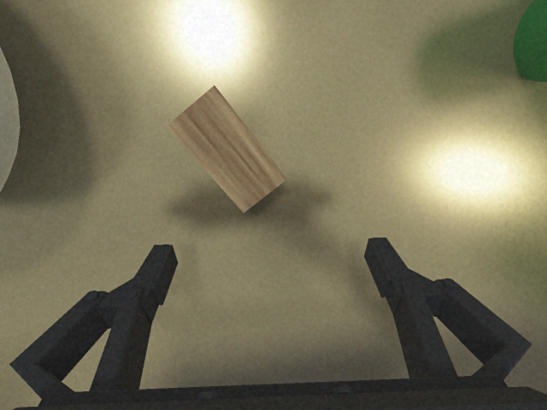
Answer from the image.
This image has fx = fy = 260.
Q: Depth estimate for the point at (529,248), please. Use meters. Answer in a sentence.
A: As far as I can tell, the point at (529,248) is 0.202 metres from the camera.
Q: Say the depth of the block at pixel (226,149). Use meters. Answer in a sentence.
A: Relative to the camera, the block at pixel (226,149) sits at a depth of 0.120 metres.
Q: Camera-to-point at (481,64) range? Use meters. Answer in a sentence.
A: The estimated depth of the point at (481,64) from the camera is 0.157 metres.
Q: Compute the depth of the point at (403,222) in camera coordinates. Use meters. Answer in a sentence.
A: The point at (403,222) lies at roughly 0.184 metres from the camera.
